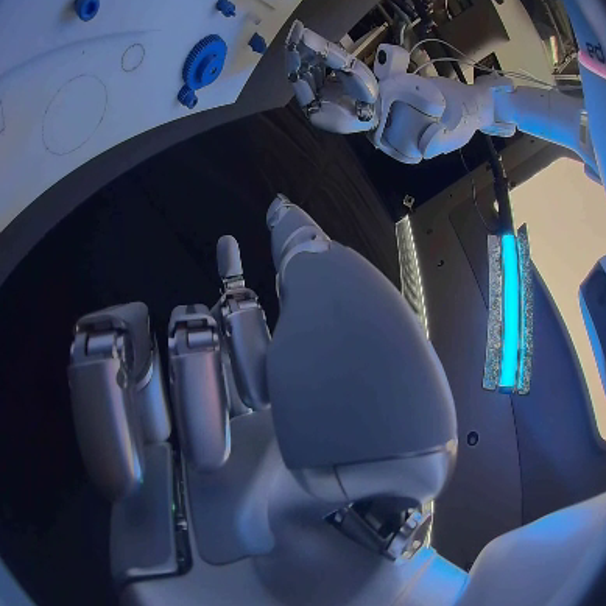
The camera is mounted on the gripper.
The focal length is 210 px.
Of pixel (123, 133) and pixel (237, 77), the shallower in depth is pixel (123, 133).
Measured from the camera, pixel (159, 140) sits behind pixel (162, 80) by 0.10 m.
The distance separating pixel (123, 133) and pixel (203, 98) is roughly 0.14 m.
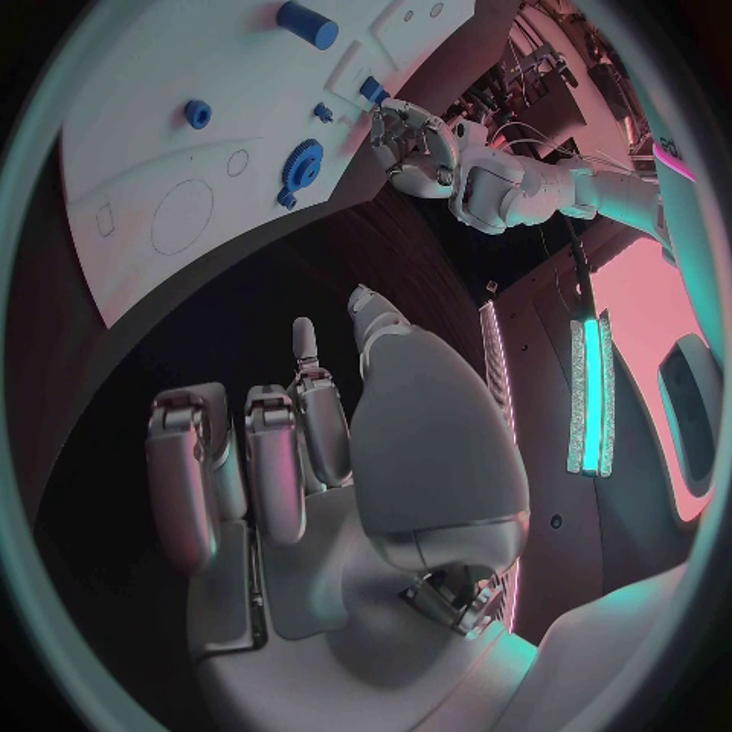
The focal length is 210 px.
Of pixel (488, 340) and pixel (212, 165), the shallower in depth is pixel (212, 165).
The distance separating pixel (528, 415) and pixel (282, 166) is roughly 1.99 m.
